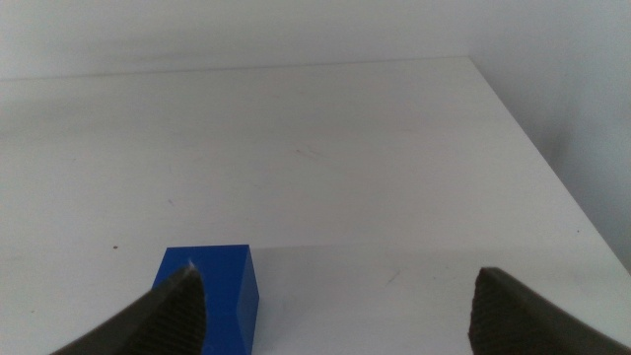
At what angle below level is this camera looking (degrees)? 38 deg
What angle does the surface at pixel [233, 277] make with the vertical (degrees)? 89 deg
